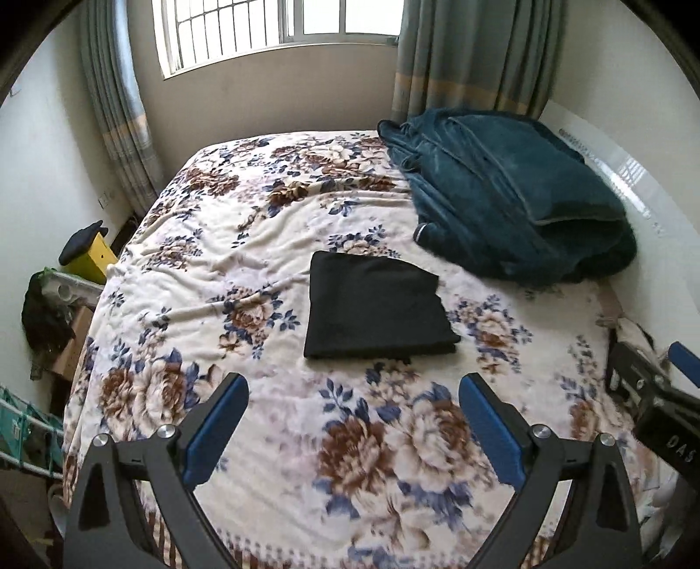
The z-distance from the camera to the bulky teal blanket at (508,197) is 22 in.
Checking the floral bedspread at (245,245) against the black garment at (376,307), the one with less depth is the black garment.
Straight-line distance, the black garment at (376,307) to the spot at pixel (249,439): 14 in.
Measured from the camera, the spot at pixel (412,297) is 22 in away.
